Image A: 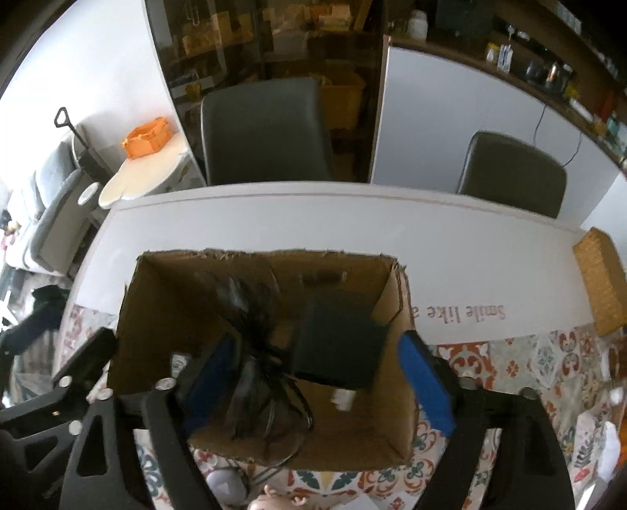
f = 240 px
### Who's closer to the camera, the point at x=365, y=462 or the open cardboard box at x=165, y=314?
The point at x=365, y=462.

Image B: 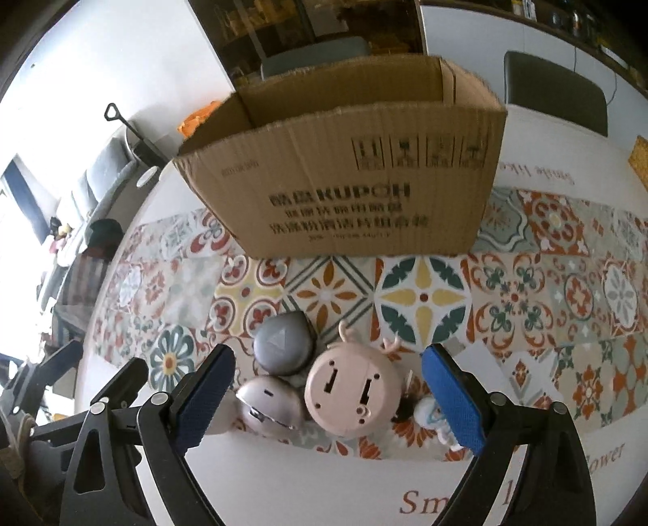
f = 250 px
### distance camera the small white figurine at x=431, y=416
Roughly 14.0 cm.

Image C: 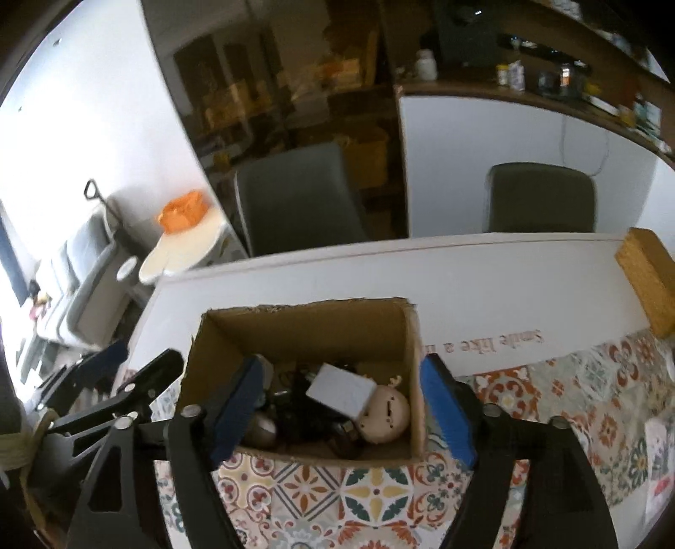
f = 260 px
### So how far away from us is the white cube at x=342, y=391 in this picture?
Roughly 27.8 cm.

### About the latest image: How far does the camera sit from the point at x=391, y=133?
Roughly 87.4 cm.

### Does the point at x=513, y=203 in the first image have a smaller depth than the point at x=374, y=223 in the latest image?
Yes.

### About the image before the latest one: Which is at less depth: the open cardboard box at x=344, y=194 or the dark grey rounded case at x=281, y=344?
The open cardboard box.

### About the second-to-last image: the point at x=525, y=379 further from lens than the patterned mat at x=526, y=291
No.

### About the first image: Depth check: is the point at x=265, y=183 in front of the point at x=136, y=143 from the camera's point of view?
Yes.

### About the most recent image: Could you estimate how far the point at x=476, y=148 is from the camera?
Roughly 71.0 cm.

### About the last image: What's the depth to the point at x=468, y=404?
Roughly 8.2 cm.

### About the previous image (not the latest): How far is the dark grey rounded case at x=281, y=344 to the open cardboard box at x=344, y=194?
Roughly 12.3 cm.

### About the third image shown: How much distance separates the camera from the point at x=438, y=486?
Roughly 22.9 cm.

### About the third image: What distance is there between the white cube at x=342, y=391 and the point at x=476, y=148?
Roughly 87.4 cm.

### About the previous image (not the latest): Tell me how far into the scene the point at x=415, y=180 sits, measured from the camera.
Roughly 14.1 cm.

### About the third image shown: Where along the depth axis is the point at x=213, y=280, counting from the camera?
Roughly 54.9 cm.

